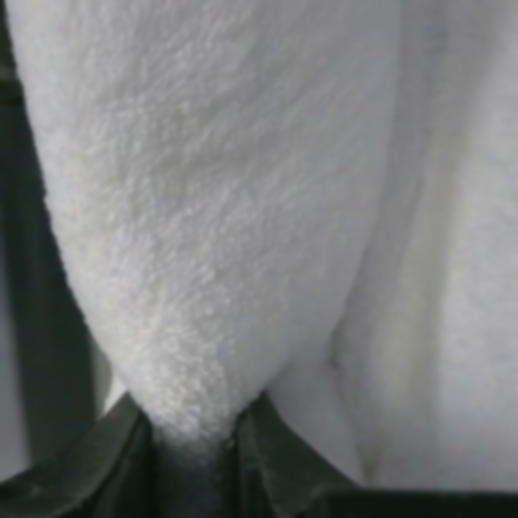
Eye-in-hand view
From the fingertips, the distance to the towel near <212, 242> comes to 51 mm.
